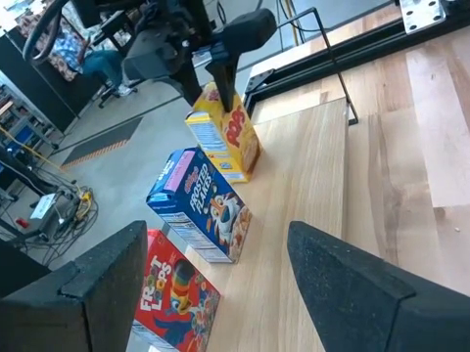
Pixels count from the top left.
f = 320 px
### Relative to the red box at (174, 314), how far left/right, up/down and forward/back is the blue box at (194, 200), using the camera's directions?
Right by 2 cm / up by 10 cm / forward by 4 cm.

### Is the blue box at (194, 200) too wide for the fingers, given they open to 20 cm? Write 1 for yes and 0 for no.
0

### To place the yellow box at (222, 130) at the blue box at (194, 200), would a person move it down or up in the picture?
Down.

